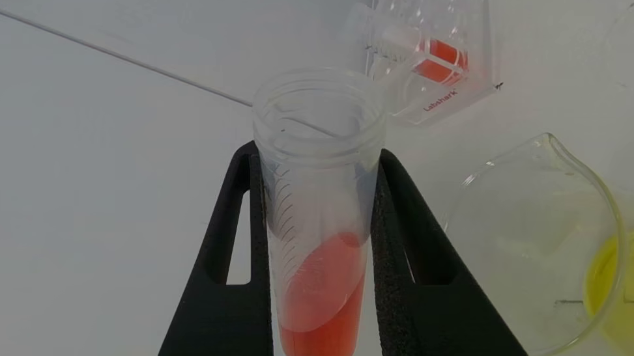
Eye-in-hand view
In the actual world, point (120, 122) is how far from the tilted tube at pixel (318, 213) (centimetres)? 32.7 cm
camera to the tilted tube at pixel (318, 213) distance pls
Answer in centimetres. 11.6 cm
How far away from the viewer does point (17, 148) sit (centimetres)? 33.5 cm
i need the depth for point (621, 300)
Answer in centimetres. 22.4 cm
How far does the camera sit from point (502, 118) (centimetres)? 33.9 cm
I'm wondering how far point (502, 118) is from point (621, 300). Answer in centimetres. 15.7 cm
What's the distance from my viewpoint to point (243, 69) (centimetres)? 45.1 cm
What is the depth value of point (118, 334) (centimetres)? 32.7 cm
